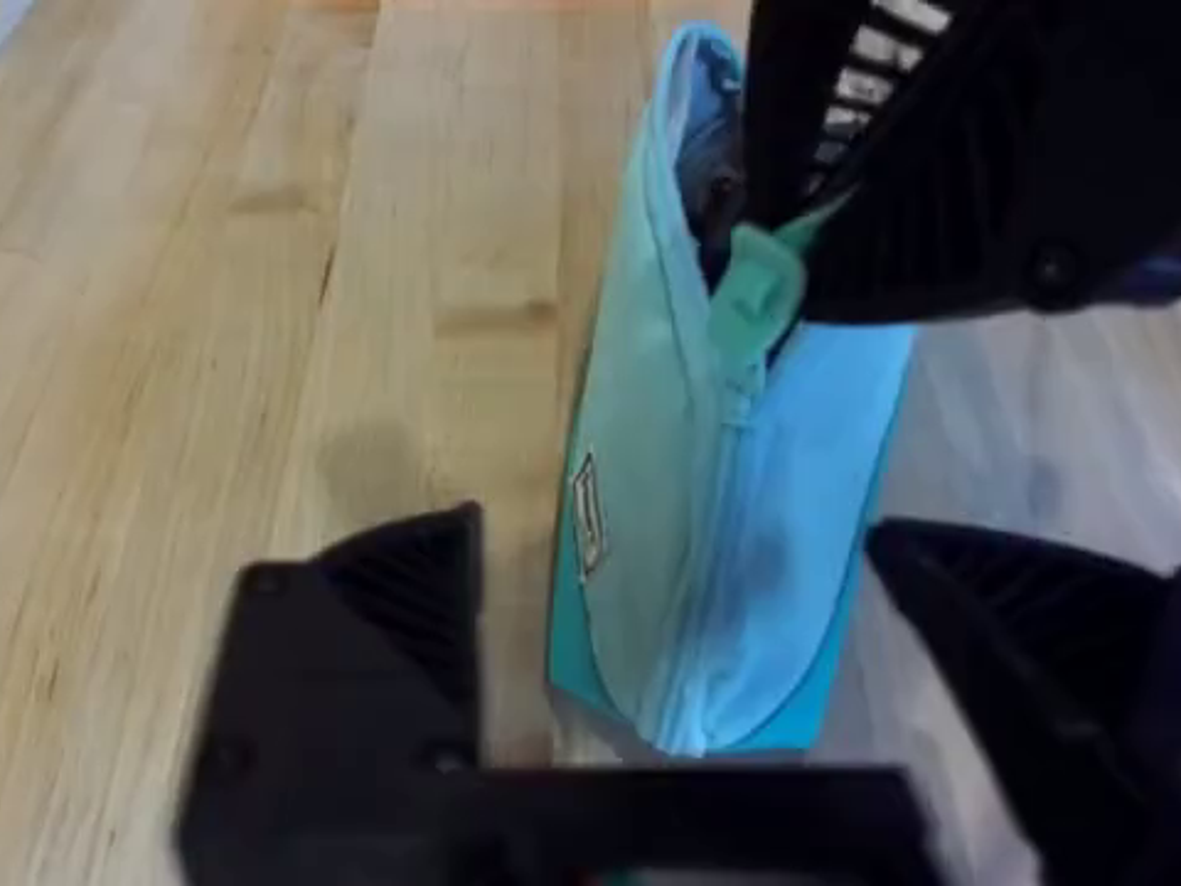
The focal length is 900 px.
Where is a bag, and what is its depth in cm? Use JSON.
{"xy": [727, 446], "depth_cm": 19.2}
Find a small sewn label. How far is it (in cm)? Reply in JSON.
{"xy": [584, 483], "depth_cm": 25.6}
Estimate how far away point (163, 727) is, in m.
0.258
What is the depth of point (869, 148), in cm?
14.0
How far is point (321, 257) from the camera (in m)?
0.359
